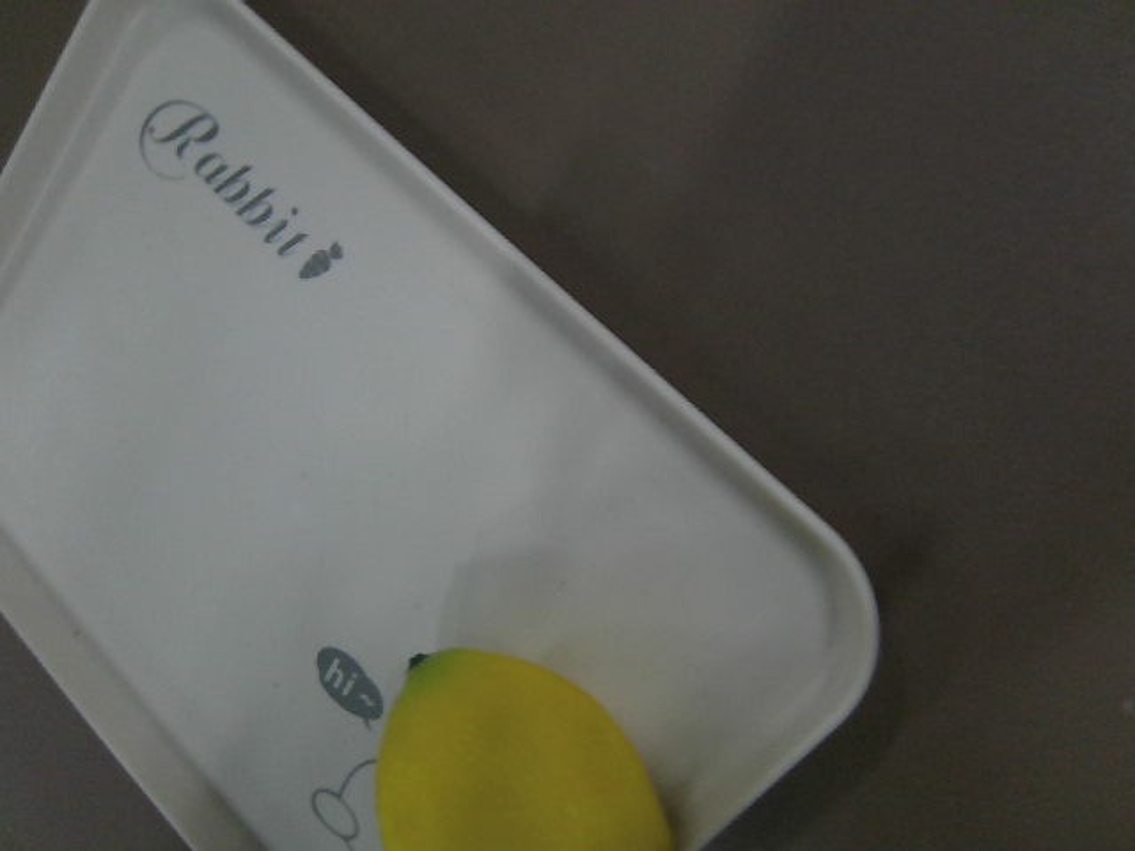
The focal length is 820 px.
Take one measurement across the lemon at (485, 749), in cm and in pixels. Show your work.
Physical size ≈ 6.4 cm
Endpoints: (380, 749), (634, 749)
Size in the image = 634 − 380 = 254 px
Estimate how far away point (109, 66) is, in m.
0.270
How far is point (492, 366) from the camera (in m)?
0.235
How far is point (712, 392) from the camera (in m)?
0.216
